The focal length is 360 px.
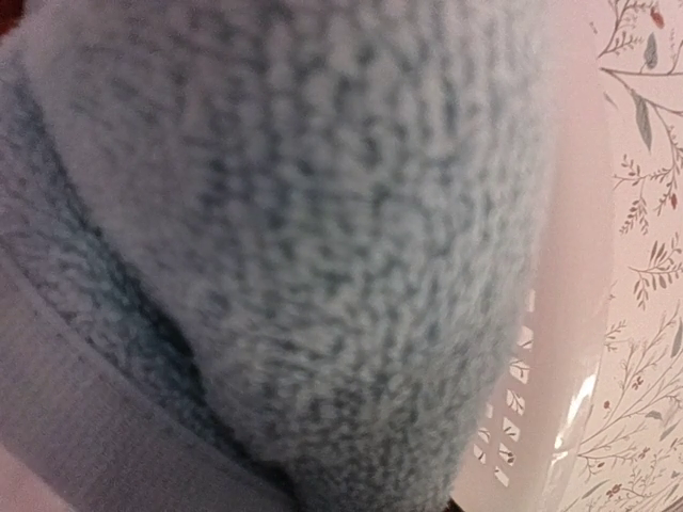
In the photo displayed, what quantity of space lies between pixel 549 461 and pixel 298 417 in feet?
0.249

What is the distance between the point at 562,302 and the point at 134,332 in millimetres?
86

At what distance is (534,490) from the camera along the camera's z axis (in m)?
0.080

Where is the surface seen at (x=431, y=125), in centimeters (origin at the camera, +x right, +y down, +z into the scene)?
(1.0, -1.4, 3.8)

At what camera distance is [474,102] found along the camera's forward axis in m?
0.038

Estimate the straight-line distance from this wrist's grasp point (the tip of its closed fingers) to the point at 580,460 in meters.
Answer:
0.247

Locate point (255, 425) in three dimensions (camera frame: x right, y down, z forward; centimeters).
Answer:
(-1.3, 2.8, 5.3)

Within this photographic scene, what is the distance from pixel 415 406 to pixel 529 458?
0.063m

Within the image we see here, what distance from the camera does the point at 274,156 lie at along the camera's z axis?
39mm

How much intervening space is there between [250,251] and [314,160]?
13 millimetres

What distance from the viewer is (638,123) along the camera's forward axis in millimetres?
163

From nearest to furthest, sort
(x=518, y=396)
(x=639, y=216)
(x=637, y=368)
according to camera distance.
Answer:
(x=518, y=396) → (x=639, y=216) → (x=637, y=368)

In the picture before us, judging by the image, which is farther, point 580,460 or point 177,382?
point 580,460

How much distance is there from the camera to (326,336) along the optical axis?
4.6 cm

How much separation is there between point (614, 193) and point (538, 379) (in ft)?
0.523

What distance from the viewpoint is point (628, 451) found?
0.213m

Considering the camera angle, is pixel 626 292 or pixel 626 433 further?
pixel 626 433

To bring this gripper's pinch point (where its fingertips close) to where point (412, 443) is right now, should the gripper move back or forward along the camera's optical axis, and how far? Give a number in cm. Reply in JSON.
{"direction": "back", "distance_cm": 4.1}

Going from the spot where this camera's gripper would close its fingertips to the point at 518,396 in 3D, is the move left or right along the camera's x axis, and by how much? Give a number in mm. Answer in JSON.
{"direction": "right", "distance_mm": 47}

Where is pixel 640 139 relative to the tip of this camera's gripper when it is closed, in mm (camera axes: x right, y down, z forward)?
(187, -121, 71)

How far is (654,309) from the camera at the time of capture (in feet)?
0.612

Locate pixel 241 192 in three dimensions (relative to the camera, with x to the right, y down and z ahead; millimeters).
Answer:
(-11, -7, 40)

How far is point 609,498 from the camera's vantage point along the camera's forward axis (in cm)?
22.5

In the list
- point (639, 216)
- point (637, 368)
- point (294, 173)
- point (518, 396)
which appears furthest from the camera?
point (637, 368)

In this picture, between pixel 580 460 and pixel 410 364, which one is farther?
pixel 580 460

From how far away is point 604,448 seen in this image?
20.8 cm
